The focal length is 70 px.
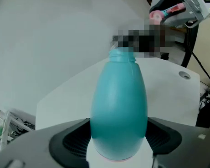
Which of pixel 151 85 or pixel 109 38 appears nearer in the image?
pixel 151 85

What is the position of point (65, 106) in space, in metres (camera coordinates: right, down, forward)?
(-0.177, 0.095, 0.281)

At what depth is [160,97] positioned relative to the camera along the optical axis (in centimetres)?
18.2

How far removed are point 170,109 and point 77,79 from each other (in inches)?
18.13

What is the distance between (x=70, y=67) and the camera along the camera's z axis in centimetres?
104.4

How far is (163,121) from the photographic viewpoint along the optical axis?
0.051m

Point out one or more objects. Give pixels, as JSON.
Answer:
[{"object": "small round grey disc", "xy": [185, 75]}]

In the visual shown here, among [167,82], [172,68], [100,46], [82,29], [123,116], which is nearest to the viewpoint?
[123,116]

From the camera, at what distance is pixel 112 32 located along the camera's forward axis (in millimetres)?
1106

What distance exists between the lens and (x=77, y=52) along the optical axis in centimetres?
99.6

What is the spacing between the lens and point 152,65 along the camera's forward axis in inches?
12.17

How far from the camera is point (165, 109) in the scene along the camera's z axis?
0.147 meters

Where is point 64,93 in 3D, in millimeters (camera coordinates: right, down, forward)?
(-218, 49, 348)

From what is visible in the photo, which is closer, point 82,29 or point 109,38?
point 82,29

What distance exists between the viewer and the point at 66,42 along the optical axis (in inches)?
33.21

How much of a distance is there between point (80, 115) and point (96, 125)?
0.195 metres

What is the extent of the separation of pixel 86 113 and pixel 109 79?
0.686 ft

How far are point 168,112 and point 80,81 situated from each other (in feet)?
1.353
